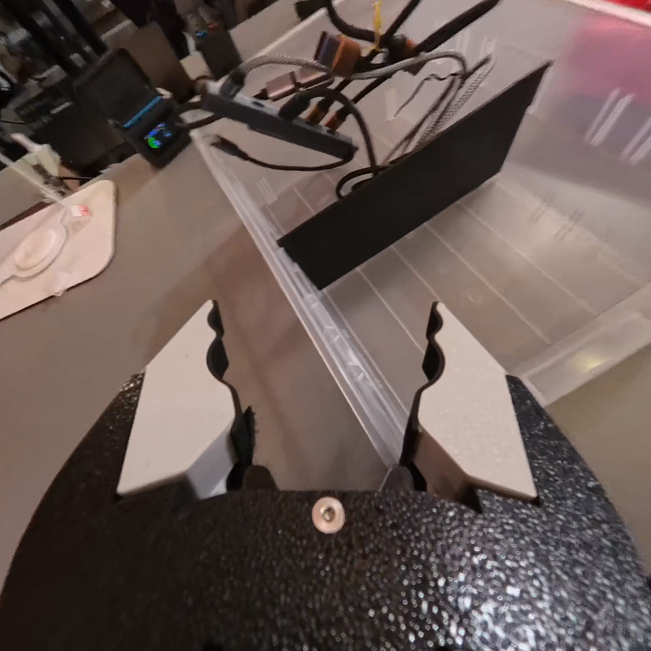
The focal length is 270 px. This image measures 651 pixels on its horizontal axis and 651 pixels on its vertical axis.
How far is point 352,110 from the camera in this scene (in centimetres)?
19.0

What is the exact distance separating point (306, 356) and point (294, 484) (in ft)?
0.303

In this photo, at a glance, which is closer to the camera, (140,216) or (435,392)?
(435,392)

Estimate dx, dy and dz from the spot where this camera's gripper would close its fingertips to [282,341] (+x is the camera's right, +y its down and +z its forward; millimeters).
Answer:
(-37, 29, 81)

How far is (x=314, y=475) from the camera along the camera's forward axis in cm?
19.1

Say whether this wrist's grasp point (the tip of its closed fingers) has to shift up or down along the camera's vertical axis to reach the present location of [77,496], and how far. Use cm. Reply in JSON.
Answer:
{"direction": "down", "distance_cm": 5.0}

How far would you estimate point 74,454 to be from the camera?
63mm

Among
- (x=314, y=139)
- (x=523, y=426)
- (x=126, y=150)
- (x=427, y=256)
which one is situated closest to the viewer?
(x=523, y=426)

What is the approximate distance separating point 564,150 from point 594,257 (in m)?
0.103

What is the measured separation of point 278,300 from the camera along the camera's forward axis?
0.249 m

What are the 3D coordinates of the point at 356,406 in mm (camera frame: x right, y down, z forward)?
(23, 60, 204)

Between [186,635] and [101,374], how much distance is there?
0.311 meters

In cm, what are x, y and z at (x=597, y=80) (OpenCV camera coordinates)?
(23.2, -20.9, 23.3)

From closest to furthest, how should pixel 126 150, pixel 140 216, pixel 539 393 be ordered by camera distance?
pixel 539 393
pixel 140 216
pixel 126 150

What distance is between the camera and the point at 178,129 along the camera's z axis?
35.0 cm

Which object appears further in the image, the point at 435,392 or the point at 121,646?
the point at 435,392

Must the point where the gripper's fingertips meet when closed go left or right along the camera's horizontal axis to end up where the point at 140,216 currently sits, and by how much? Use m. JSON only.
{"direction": "left", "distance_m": 0.231}

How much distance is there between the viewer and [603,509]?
55mm

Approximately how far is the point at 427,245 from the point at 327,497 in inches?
8.70

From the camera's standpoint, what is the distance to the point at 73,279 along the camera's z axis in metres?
0.327

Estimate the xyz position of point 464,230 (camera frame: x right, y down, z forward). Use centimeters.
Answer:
(11.5, -7.9, 22.6)

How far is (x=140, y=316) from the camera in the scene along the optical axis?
0.285 m

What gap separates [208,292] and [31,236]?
306 mm

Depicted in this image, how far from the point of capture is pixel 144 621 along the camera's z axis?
38 mm

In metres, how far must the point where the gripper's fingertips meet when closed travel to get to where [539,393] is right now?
0.145

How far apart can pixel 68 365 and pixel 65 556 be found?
1.077ft

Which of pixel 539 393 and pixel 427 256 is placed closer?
pixel 539 393
